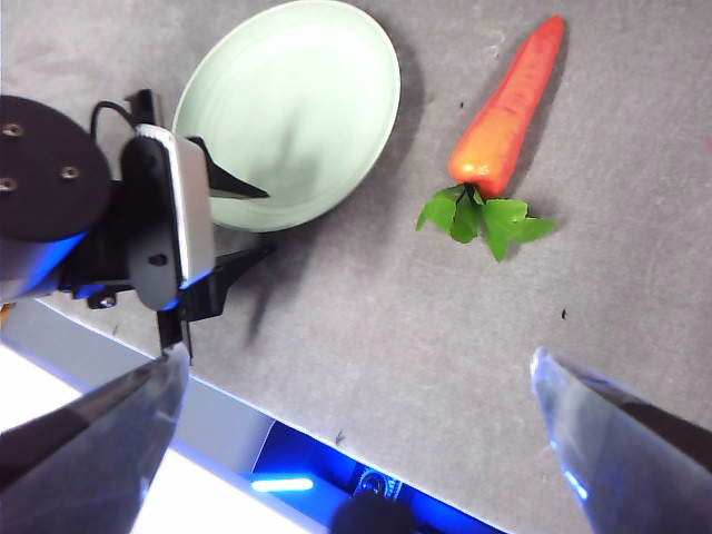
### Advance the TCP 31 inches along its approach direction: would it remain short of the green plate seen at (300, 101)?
no

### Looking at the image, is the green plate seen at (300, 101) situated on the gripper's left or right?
left

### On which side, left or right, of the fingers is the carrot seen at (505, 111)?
right

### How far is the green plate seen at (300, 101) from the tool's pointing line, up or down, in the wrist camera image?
up by 1.9 inches

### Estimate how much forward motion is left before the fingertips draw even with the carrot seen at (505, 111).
8.6 inches

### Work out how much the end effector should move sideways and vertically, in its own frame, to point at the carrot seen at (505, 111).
right by 3.6 inches, up by 1.9 inches

